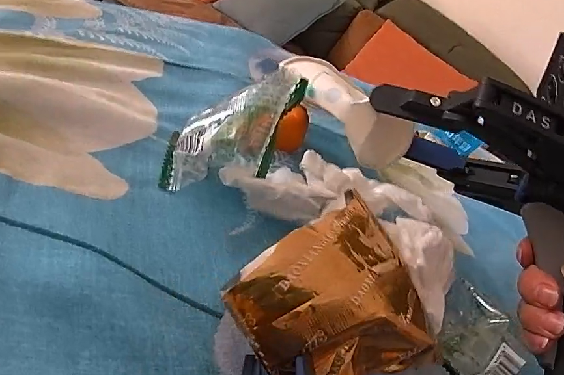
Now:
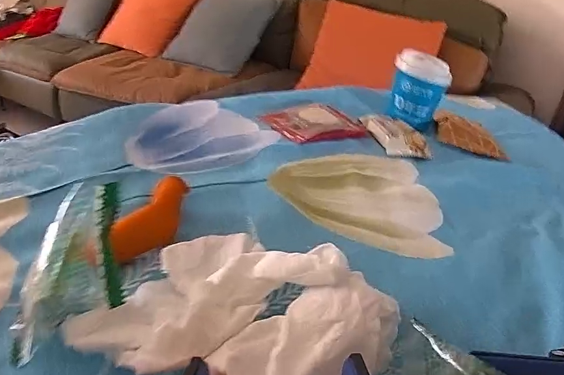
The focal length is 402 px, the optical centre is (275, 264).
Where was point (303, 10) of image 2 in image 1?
[359, 18]
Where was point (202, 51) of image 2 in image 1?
[252, 15]
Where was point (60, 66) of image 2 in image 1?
out of view
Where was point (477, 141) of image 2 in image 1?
hidden
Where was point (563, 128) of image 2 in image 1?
hidden
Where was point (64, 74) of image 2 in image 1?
out of view
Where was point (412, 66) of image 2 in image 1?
hidden
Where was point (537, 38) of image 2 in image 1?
hidden
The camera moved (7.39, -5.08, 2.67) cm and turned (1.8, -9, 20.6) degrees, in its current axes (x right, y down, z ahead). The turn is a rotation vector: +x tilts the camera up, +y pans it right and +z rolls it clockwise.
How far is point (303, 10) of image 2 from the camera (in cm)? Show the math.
Match in image 1: (359, 18)
Lens distortion: too large to triangulate
Depth by eye ≈ 130.2 cm
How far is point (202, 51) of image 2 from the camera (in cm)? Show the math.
Match in image 1: (252, 15)
Lens distortion: too large to triangulate
Depth by eye ≈ 136.8 cm
